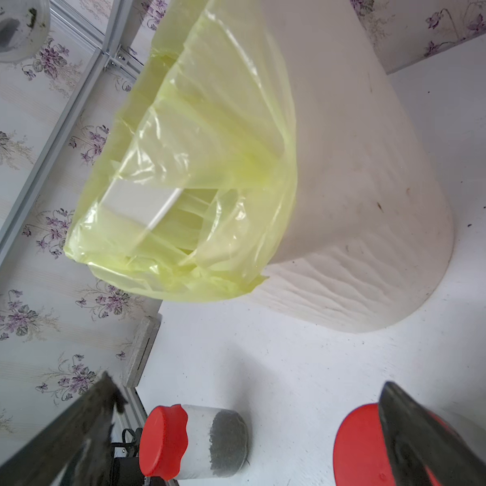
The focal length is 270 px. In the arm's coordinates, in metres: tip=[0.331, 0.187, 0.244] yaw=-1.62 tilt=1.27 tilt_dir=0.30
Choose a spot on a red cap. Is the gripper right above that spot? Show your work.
Red cap: pixel (360, 459)
Going straight down, the gripper lands at: (460, 437)
Gap right in the picture ≈ -0.020 m
Gap up in the picture ≈ -0.015 m
Picture right, in the arm's axes = (cos(yaw), sin(yaw)) = (cos(-1.62), sin(-1.62)) = (-0.049, -0.999)
Picture up, in the arm's axes = (-sin(yaw), cos(yaw)) = (0.999, -0.049)
Move = gap right × picture right + gap up × picture up = -0.020 × (-0.049, -0.999) + (-0.015) × (0.999, -0.049) = (-0.014, 0.021) m
Goal = tip + move = (0.331, 0.187) + (-0.014, 0.021) = (0.317, 0.208) m
Distance to move = √((-0.014)² + 0.021²) = 0.025 m
Lined up (within 0.02 m)? 0.025 ≥ 0.02, so no
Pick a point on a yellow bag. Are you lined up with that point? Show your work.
Yellow bag: pixel (201, 135)
Going straight down, the gripper lands at: (460, 437)
Gap right in the picture ≈ 0.020 m (as if seen from straight overhead; perspective puts the point's pixel left of the landing spot)
Gap up in the picture ≈ 0.079 m
Picture right, in the arm's axes = (cos(yaw), sin(yaw)) = (cos(-1.62), sin(-1.62)) = (-0.049, -0.999)
Picture up, in the arm's axes = (-sin(yaw), cos(yaw)) = (0.999, -0.049)
Move = gap right × picture right + gap up × picture up = 0.020 × (-0.049, -0.999) + 0.079 × (0.999, -0.049) = (0.078, -0.024) m
Goal = tip + move = (0.331, 0.187) + (0.078, -0.024) = (0.409, 0.163) m
Distance to move = √(0.078² + (-0.024)²) = 0.082 m
Lined up (within 0.02 m)? 0.082 ≥ 0.02, so no
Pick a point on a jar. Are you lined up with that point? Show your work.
Jar: pixel (193, 439)
Going straight down, the gripper lands at: (460, 437)
Gap right in the picture ≈ -0.250 m
Gap up in the picture ≈ 0.003 m
Picture right, in the arm's axes = (cos(yaw), sin(yaw)) = (cos(-1.62), sin(-1.62)) = (-0.049, -0.999)
Picture up, in the arm's axes = (-sin(yaw), cos(yaw)) = (0.999, -0.049)
Move = gap right × picture right + gap up × picture up = -0.250 × (-0.049, -0.999) + 0.003 × (0.999, -0.049) = (0.015, 0.250) m
Goal = tip + move = (0.331, 0.187) + (0.015, 0.250) = (0.346, 0.437) m
Distance to move = √(0.015² + 0.250²) = 0.250 m
Lined up (within 0.02 m)? 0.250 ≥ 0.02, so no
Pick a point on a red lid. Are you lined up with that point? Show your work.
Red lid: pixel (163, 438)
Going straight down, the gripper lands at: (460, 437)
Gap right in the picture ≈ -0.256 m
Gap up in the picture ≈ 0.002 m
Picture right, in the arm's axes = (cos(yaw), sin(yaw)) = (cos(-1.62), sin(-1.62)) = (-0.049, -0.999)
Picture up, in the arm's axes = (-sin(yaw), cos(yaw)) = (0.999, -0.049)
Move = gap right × picture right + gap up × picture up = -0.256 × (-0.049, -0.999) + 0.002 × (0.999, -0.049) = (0.015, 0.256) m
Goal = tip + move = (0.331, 0.187) + (0.015, 0.256) = (0.346, 0.443) m
Distance to move = √(0.015² + 0.256²) = 0.256 m
Lined up (within 0.02 m)? 0.256 ≥ 0.02, so no
